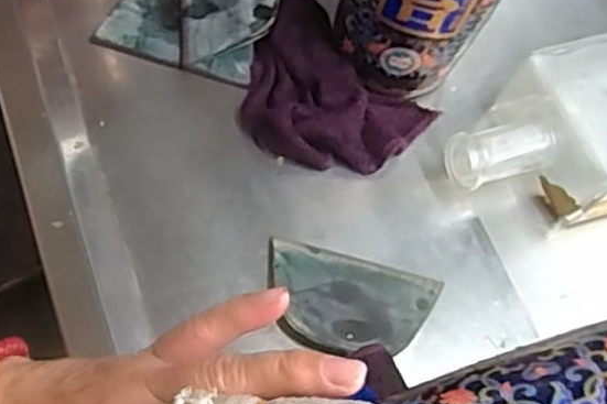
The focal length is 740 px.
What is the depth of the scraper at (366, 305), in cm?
38.2
